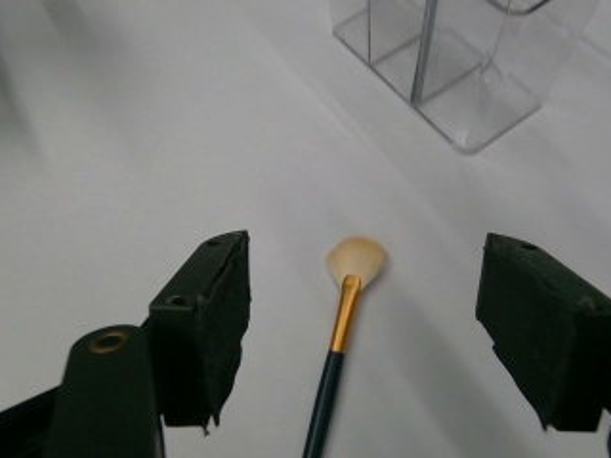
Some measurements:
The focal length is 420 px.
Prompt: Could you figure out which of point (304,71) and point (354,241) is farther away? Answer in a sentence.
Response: Comparing point (304,71) with point (354,241), the object at greater depth is point (304,71).

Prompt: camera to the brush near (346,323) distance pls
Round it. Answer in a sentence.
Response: The distance between the camera and the brush near (346,323) comes out to 7 inches.

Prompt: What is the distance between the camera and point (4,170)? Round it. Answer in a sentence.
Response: Seen from the camera, point (4,170) lies at a depth of 10 inches.

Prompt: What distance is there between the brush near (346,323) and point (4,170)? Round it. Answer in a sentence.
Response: The actual distance between the brush near (346,323) and point (4,170) is close to 9 inches.

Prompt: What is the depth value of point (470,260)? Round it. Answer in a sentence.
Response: The scene depth at point (470,260) is 8 inches.

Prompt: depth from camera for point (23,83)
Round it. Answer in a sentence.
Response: The camera is separated from point (23,83) by 11 inches.

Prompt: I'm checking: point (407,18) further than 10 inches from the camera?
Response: No

